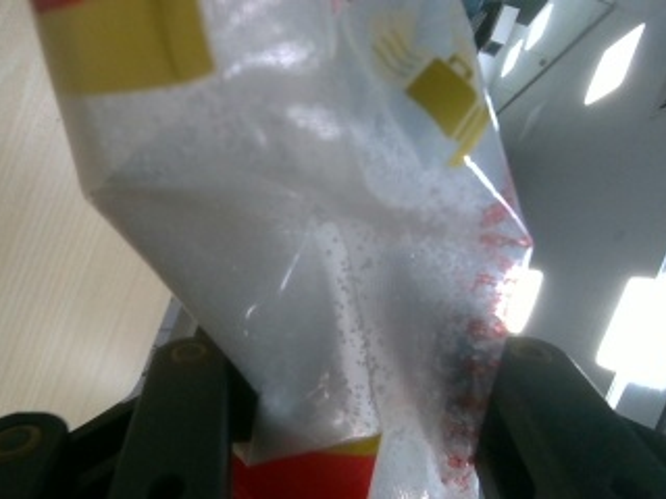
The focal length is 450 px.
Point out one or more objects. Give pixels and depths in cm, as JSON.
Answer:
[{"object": "bag", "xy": [319, 240], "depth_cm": 6.9}]

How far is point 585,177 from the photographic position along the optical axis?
3.082 metres

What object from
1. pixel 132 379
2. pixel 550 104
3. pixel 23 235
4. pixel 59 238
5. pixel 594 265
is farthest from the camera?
pixel 550 104

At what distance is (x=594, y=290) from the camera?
2867 mm

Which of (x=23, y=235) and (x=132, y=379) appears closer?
(x=23, y=235)

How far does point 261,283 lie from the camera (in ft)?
0.226

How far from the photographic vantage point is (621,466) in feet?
0.186

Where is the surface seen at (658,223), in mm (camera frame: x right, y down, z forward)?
(1809, -146, 2696)

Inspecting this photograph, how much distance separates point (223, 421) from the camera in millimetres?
61

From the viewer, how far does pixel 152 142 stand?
61mm

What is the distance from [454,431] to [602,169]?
3416 millimetres

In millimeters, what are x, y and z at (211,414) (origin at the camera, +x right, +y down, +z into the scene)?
(-17, 23, 62)

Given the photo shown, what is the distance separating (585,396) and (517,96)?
390.5 cm

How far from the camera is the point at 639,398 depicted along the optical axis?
2.577m

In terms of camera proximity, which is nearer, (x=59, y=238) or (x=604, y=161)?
(x=59, y=238)

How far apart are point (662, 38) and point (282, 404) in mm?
3718

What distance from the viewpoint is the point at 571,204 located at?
3113 mm

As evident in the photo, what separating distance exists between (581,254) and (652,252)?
0.368m
